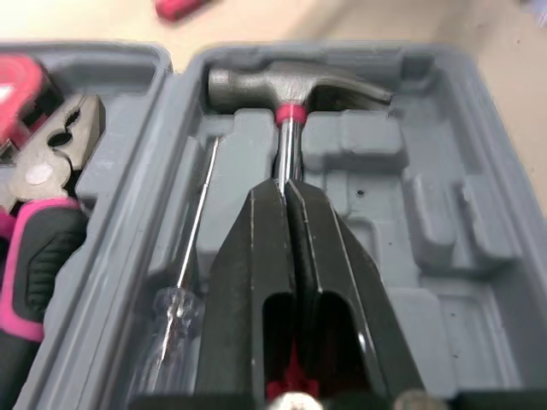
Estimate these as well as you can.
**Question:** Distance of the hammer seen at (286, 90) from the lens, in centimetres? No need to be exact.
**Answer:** Close to 13 cm.

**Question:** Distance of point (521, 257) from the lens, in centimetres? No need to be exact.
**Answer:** Close to 9 cm.

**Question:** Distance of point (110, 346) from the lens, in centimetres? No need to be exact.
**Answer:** Close to 8 cm.

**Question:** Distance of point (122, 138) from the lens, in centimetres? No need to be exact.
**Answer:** Close to 13 cm.

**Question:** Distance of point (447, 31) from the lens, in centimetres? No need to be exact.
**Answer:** Close to 17 cm.

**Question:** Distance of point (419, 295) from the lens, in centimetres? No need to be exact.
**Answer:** Close to 9 cm.

